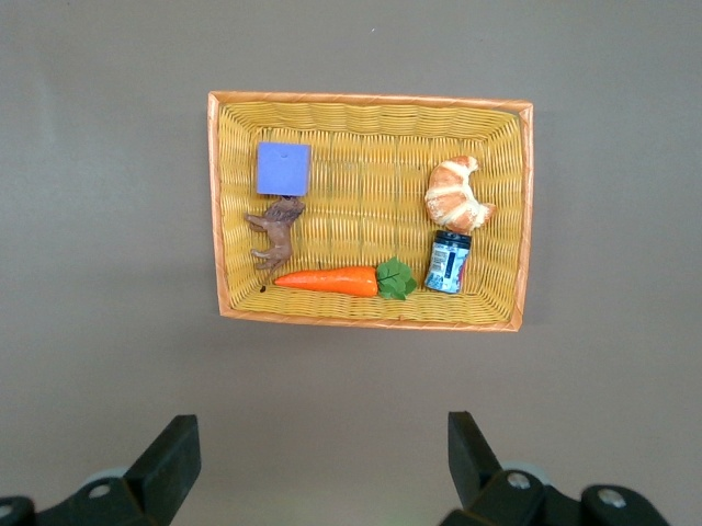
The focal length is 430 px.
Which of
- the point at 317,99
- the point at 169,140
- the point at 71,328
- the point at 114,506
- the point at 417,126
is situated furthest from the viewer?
the point at 71,328

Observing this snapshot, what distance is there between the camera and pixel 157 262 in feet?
1.992

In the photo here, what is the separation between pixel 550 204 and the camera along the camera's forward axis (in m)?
0.576

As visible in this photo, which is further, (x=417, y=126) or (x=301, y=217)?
(x=301, y=217)

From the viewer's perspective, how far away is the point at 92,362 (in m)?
0.632

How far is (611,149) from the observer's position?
1.846ft

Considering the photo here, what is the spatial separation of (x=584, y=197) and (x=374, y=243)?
0.291 meters

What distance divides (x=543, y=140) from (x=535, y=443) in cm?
43.7

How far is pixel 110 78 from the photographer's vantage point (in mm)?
572

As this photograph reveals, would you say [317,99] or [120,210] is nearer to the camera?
[317,99]

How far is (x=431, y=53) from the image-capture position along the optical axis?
0.553 m

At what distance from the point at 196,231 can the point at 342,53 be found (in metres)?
0.314

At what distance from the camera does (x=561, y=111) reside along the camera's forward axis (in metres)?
0.558

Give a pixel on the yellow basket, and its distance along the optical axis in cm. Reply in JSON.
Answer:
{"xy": [362, 101], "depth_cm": 50.5}

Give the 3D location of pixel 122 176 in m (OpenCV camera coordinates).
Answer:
(-0.324, -0.123, 0.591)

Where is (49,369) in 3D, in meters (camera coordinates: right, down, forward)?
(-0.460, 0.159, 0.636)

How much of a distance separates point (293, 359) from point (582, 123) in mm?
515

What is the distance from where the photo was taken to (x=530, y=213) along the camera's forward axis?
522 mm
